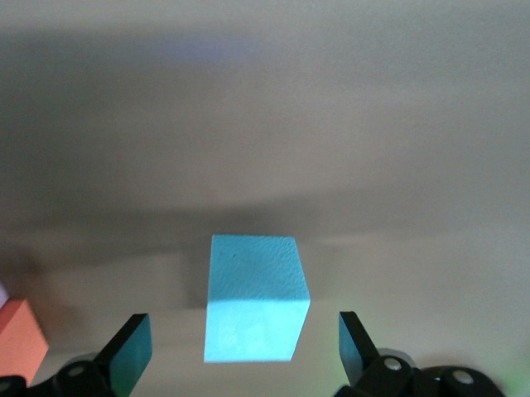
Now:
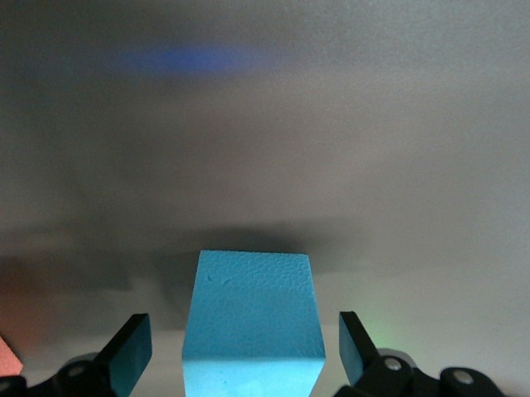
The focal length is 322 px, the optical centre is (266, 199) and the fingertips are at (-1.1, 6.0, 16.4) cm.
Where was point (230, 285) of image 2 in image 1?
[237, 258]
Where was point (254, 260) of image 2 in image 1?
[254, 241]
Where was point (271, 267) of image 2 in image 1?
[267, 245]
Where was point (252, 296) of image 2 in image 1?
[254, 264]
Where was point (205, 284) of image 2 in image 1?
[218, 257]
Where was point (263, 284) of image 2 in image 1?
[262, 256]
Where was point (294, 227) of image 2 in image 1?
[284, 206]
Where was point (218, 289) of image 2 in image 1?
[228, 260]
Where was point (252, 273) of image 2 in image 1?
[253, 249]
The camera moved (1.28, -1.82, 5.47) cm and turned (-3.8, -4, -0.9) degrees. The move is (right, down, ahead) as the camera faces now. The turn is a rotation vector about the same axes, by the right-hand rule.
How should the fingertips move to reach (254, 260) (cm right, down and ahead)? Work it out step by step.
Match in image 1: (254, 241)
Lens distortion: small
Without the rotation = (254, 241) rotated by (3.8, 4, 0.9) degrees = (276, 219)
Parallax in y = 219 - 260 = -41 px
Pixels from centre = 219 - 199 = 20 px
Depth = (focal length * move down - pixels from centre * move ahead) / parallax = (322 * (-1.82) - 20 * 5.47) / (-41) = (-586.04 - 109.4) / (-41) = -695.44 / (-41) = 17.0 cm
Right of the camera = (x - centre x) * depth / focal length = (254 - 266) * 17.0 / 322 = -0.6 cm
Down from the camera = (y - centre y) * depth / focal length = (260 - 199) * 17.0 / 322 = 3.2 cm
Offset = (right, down, depth) - fingertips = (-0.6, 3.2, 17.0) - (-1.1, 6.0, 16.4) = (0.5, -2.8, 0.6) cm
Would closing now pinch that exact spot? no
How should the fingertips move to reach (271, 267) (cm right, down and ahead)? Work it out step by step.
Match in image 1: (267, 245)
Lens distortion: small
Without the rotation = (267, 245) rotated by (3.8, 4, 0.9) degrees = (289, 224)
Parallax in y = 224 - 267 = -43 px
Pixels from centre = 224 - 199 = 25 px
Depth = (focal length * move down - pixels from centre * move ahead) / parallax = (322 * (-1.82) - 25 * 5.47) / (-43) = (-586.04 - 136.75) / (-43) = -722.79 / (-43) = 16.8 cm
Right of the camera = (x - centre x) * depth / focal length = (271 - 266) * 16.8 / 322 = 0.3 cm
Down from the camera = (y - centre y) * depth / focal length = (267 - 199) * 16.8 / 322 = 3.5 cm
Offset = (right, down, depth) - fingertips = (0.3, 3.5, 16.8) - (-1.1, 6.0, 16.4) = (1.4, -2.5, 0.4) cm
Would closing now pinch that exact spot? no
